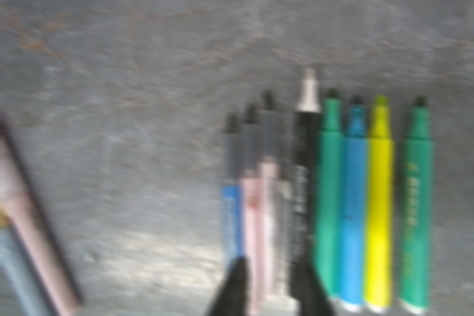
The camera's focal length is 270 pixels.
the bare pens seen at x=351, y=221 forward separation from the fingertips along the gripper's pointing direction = 5.5cm
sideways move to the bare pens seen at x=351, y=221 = right: 5.1cm
